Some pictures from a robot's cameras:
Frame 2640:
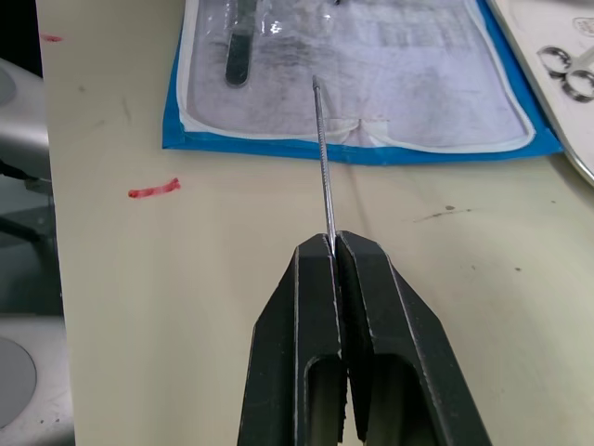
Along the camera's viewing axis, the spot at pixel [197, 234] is 160 millimeters out.
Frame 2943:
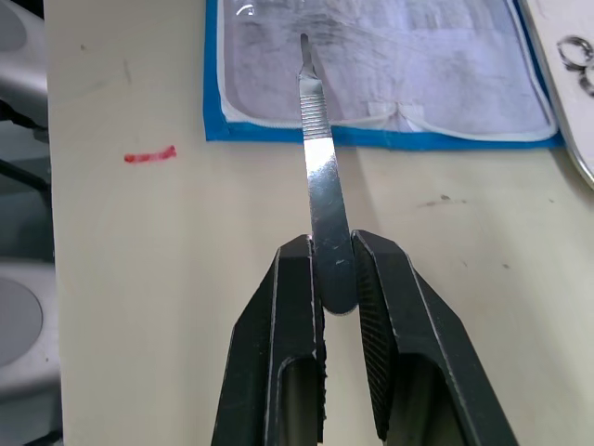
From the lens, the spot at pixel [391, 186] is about 178 millimeters away.
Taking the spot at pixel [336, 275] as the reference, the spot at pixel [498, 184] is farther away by 100 millimeters.
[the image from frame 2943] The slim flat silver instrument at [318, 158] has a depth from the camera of 117 millimeters.
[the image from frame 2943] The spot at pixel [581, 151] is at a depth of 194 millimeters.
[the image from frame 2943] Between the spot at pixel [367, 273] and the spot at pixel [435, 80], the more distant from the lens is the spot at pixel [435, 80].
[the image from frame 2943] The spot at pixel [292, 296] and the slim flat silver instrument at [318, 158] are 59 millimeters apart.
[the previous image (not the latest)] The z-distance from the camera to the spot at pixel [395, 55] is 213 millimeters.
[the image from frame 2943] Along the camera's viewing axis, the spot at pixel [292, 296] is 69 millimeters out.
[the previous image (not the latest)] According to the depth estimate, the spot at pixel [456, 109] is 204 millimeters from the camera.
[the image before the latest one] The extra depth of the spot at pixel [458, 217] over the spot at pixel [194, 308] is 37 millimeters.
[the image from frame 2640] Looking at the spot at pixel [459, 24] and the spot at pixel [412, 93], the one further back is the spot at pixel [459, 24].
